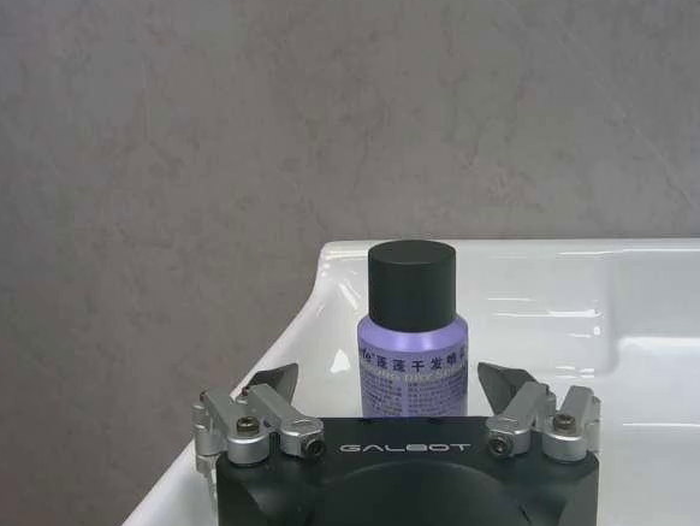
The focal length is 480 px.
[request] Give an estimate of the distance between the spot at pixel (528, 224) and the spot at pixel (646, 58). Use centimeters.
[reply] approx. 13.3 cm
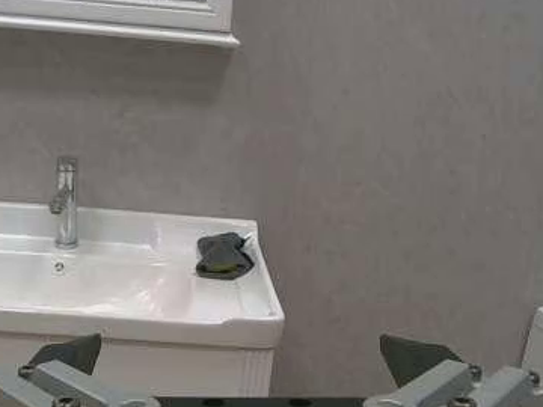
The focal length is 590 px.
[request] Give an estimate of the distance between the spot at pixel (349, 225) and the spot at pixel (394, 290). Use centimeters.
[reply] approx. 19.2 cm
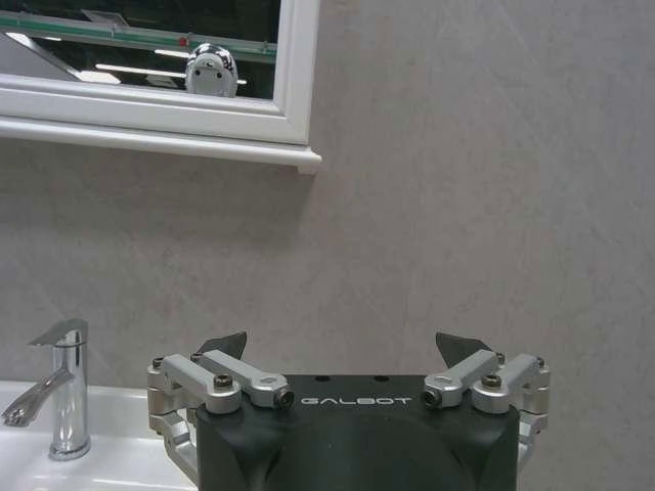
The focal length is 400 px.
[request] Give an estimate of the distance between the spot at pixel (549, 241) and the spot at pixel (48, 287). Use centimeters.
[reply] approx. 79.8 cm
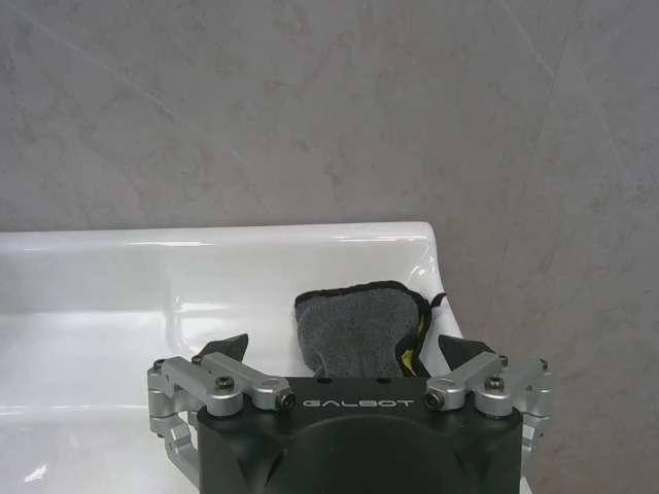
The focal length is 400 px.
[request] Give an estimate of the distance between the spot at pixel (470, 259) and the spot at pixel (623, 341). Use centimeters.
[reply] approx. 23.5 cm
